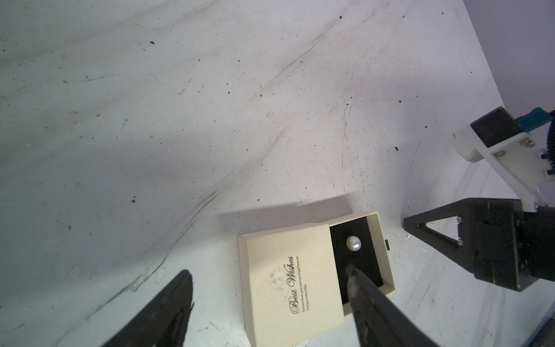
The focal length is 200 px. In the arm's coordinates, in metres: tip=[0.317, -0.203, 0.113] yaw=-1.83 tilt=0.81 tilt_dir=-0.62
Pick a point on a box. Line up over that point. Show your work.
Box: at (293, 260)
Where the gripper would land: (247, 262)
Gap right in the picture ≈ 0.040 m
Gap up in the picture ≈ -0.001 m
Picture right, in the arm's axes = (cos(yaw), sin(yaw)) = (cos(-1.83), sin(-1.83)) = (-0.256, -0.967)
Picture up, in the arm's axes = (-sin(yaw), cos(yaw)) = (0.967, -0.256)
Move = gap right * picture right + gap up * picture up = 0.040 * (-0.256, -0.967) + (-0.001) * (0.967, -0.256) = (-0.011, -0.038) m
Goal = tip + move = (0.317, -0.203) + (-0.011, -0.038) = (0.306, -0.241) m
Length of the move = sqrt((-0.011)^2 + (-0.038)^2) = 0.040 m
Lined up already (within 0.02 m)? 0.040 >= 0.02, so no
